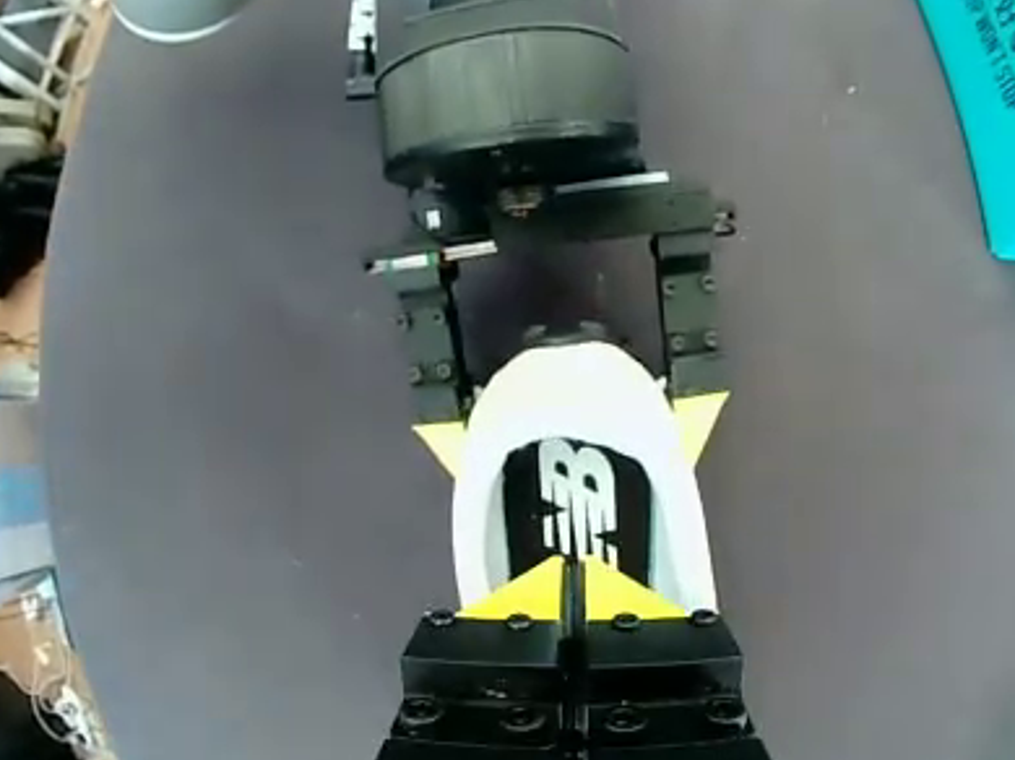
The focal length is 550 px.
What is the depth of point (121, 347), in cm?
25.2
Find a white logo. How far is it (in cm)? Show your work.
Position in the image: (576, 475)
Endpoints: (547, 503), (615, 503)
Size in the image = 615 - 547 = 68 px
Physical size: about 2.6 cm
Depth = focal length * physical size / size in the image = 550 * 2.6 / 68 = 21.0 cm
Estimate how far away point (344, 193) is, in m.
0.261
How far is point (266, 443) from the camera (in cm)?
25.0
